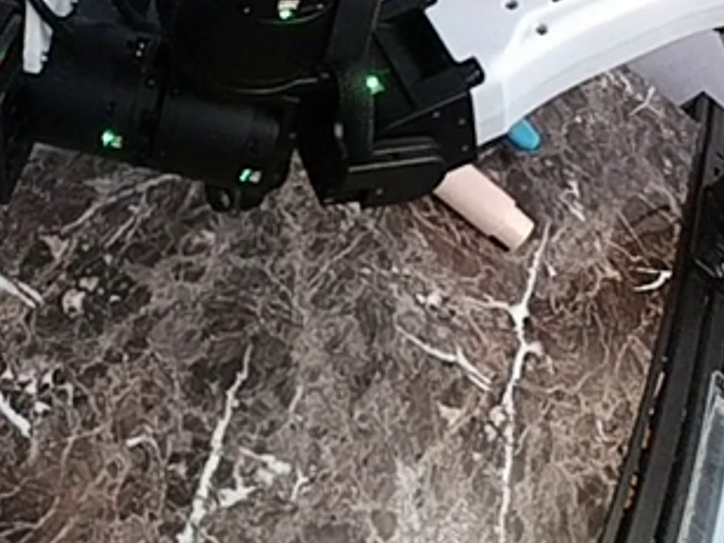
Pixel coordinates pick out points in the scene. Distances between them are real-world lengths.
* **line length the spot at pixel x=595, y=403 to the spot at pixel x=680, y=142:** 14.8 in.
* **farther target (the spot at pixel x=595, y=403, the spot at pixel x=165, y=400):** The spot at pixel x=595, y=403.
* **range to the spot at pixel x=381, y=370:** 18.4 in.
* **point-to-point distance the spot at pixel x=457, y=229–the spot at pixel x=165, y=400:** 9.9 in.
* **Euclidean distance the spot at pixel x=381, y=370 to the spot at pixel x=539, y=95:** 7.4 in.
